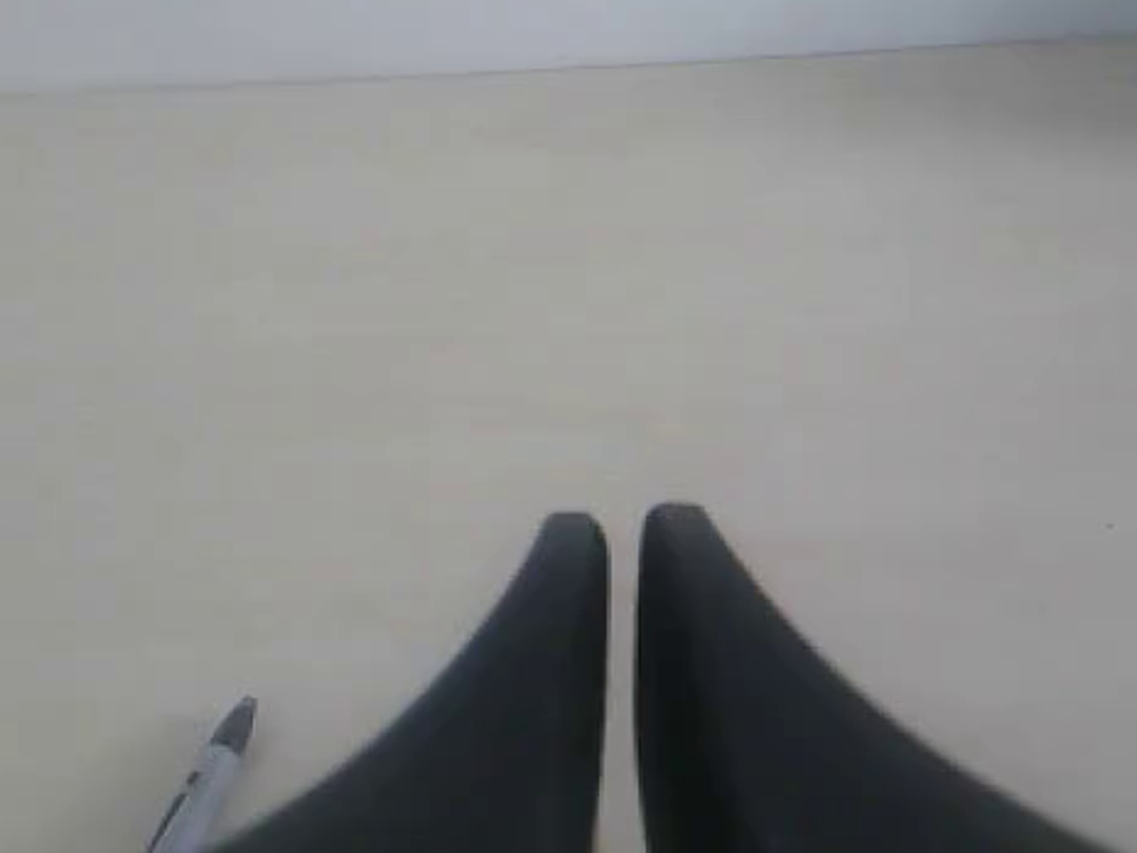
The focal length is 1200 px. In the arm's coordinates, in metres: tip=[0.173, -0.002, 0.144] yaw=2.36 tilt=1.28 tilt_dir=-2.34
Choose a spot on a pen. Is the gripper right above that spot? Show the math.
Pen: pixel (205, 785)
Spot straight below the gripper: below the image
Error right in the image ≈ -0.117 m
Error up in the image ≈ 0.104 m
Image right, in the arm's axes = (cos(yaw), sin(yaw)) = (cos(2.36), sin(2.36)) = (-0.710, 0.704)
Image up, in the arm's axes = (-sin(yaw), cos(yaw)) = (-0.704, -0.710)
Move = error right * image right + error up * image up = -0.117 * (-0.710, 0.704) + 0.104 * (-0.704, -0.710) = (0.010, -0.156) m
New position = tip + move = (0.173, -0.002) + (0.010, -0.156) = (0.183, -0.158) m
Length of the move = sqrt(0.010^2 + (-0.156)^2) = 0.156 m
Lined up (within 0.02 m)? 0.156 >= 0.02, so no
